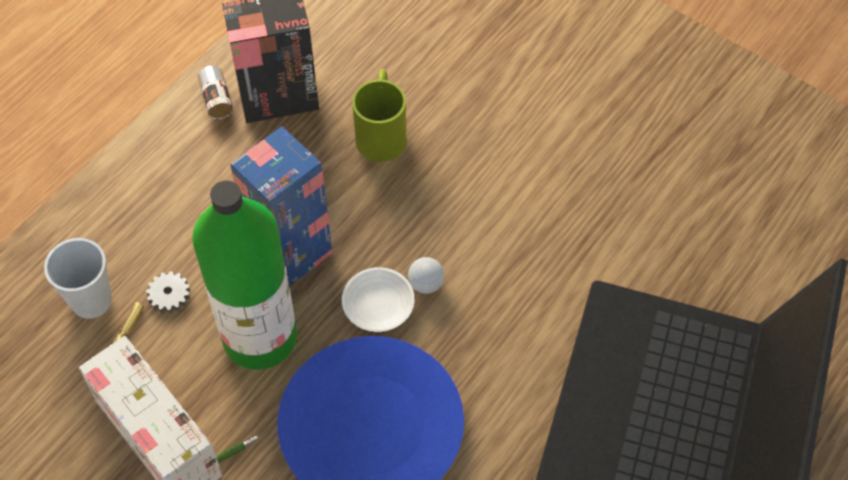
Question: quick q: the plug at (234, 449) under 11 ft from the cam?
a. No
b. Yes
Answer: b

Question: Can you estimate how far the ball at (426, 275) is from the plug at (234, 449)? Roughly is fine.
Answer: 1 ft

Question: How far is the bottle at (245, 278) from where the picture was taken?
a. 5 ft
b. 7 ft
Answer: a

Question: Report the depth value at point (296, 260).
a. 5 ft
b. 2 ft
c. 3 ft
d. 10 ft
Answer: a

Question: Find the depth of point (195, 229).
a. 7 ft
b. 2 ft
c. 3 ft
d. 5 ft
Answer: d

Question: How distant is point (195, 229) from the bowl at (378, 299)? Roughly is fine.
Answer: 1 ft

Question: Need depth of the bowl at (378, 299) from the camera.
a. 5 ft
b. 3 ft
Answer: a

